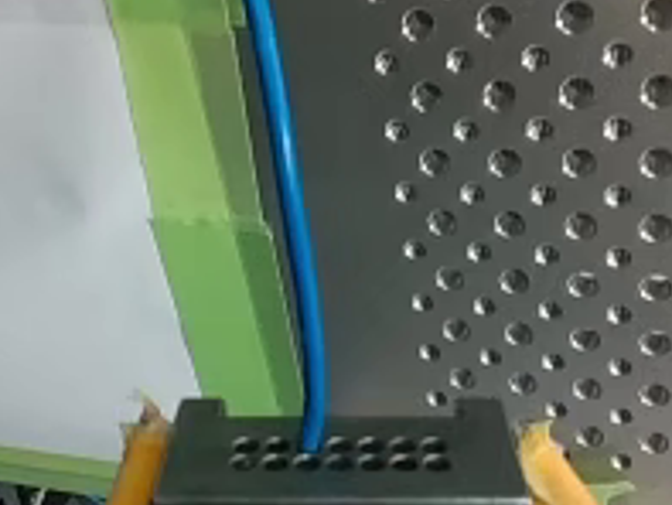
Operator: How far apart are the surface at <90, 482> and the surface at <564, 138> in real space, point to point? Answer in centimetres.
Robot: about 27.7 cm
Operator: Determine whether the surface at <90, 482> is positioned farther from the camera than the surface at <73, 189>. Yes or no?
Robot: yes
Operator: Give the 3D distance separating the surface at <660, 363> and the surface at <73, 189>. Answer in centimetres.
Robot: about 19.8 cm
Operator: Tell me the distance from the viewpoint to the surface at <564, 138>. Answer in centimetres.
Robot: about 27.9 cm
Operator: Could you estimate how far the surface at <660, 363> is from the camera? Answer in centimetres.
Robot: about 31.0 cm
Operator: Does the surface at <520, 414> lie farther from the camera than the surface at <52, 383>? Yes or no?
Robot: no
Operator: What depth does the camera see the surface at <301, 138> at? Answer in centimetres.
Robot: about 30.7 cm
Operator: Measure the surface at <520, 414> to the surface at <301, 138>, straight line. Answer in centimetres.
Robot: about 11.8 cm
